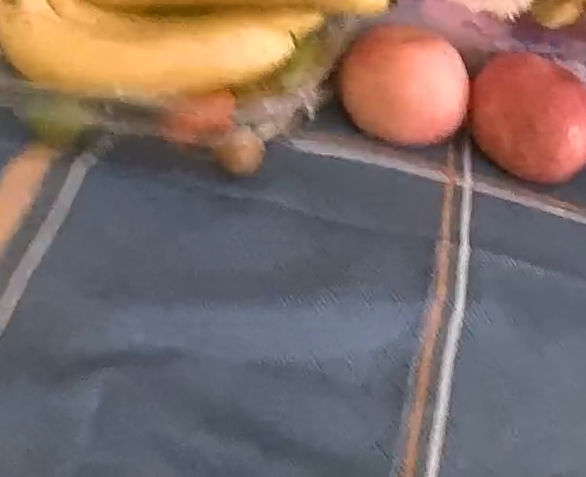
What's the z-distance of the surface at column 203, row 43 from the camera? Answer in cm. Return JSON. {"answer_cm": 24.4}
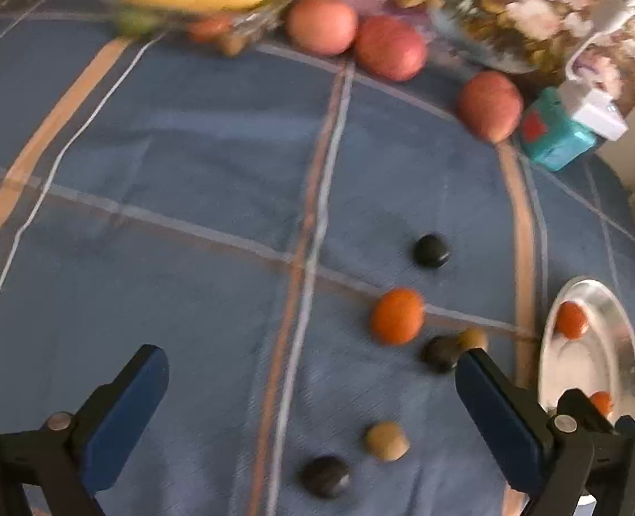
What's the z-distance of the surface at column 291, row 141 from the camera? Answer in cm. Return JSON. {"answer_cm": 25.3}
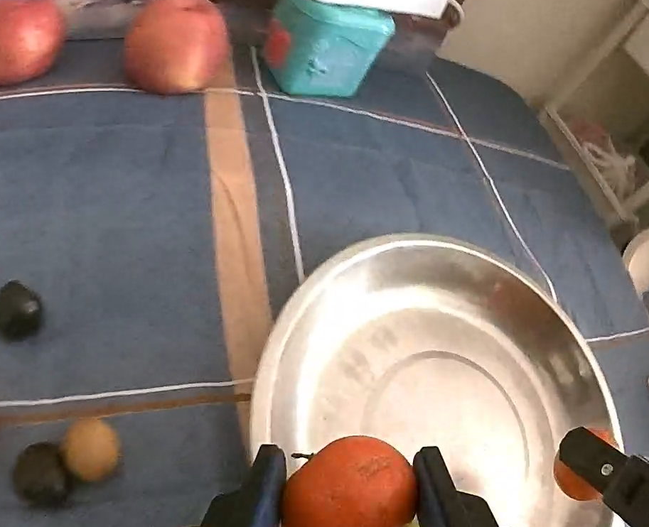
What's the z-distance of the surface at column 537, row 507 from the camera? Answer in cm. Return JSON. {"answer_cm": 20.1}
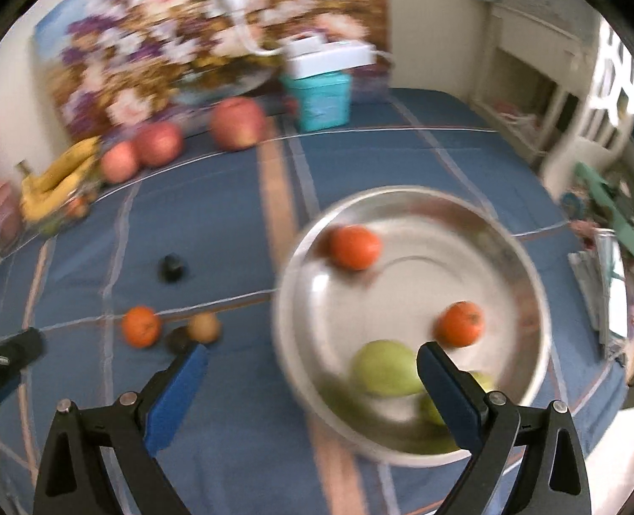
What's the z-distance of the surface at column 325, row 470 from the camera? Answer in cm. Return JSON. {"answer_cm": 13.4}
